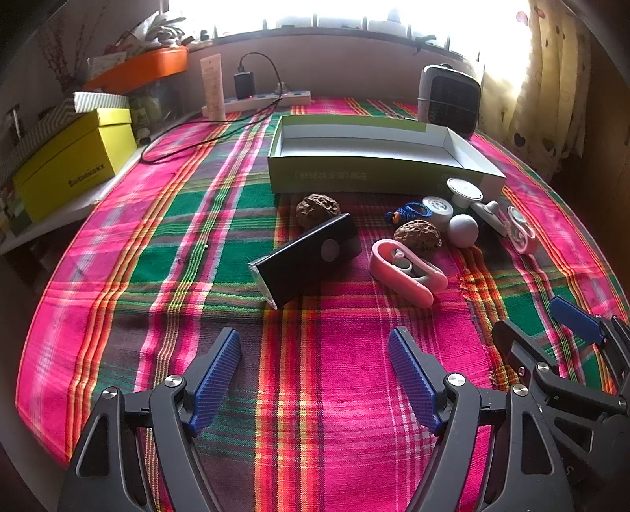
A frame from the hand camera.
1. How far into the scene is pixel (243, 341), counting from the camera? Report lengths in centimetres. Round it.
Approximately 12 cm.
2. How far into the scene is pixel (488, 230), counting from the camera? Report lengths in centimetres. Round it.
Approximately 18 cm.
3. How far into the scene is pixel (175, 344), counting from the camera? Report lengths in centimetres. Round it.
Approximately 12 cm.
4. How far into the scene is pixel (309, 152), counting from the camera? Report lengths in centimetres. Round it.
Approximately 26 cm.
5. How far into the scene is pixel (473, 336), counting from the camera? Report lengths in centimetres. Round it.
Approximately 12 cm.
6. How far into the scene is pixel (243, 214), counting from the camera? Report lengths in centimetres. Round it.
Approximately 19 cm.
